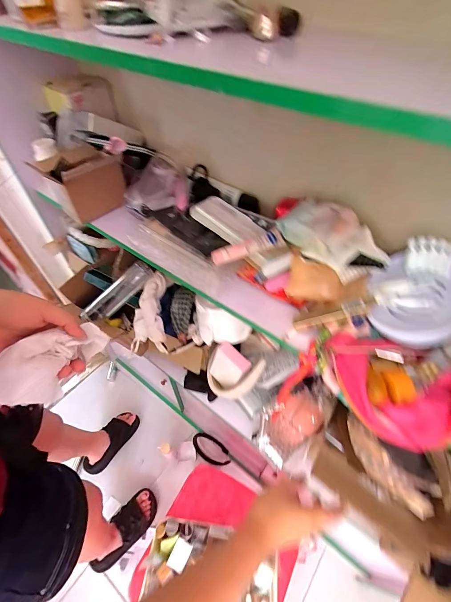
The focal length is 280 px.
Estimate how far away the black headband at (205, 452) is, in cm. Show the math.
Edges: (193, 435), (228, 464)
Physical size ≈ 16.9 cm
Size in the image = sqrt((228 - 193)^2 + (464 - 435)^2) = 45 px
Depth = focal length * physical size / size in the image = 280 * 16.9 / 45 = 105.2 cm
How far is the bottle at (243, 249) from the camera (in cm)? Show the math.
Edges: (211, 259), (281, 236)
Physical size ≈ 12.4 cm
Size in the image = sqrt((281 - 211)^2 + (259 - 236)^2) = 74 px
Depth = focal length * physical size / size in the image = 280 * 12.4 / 74 = 46.9 cm
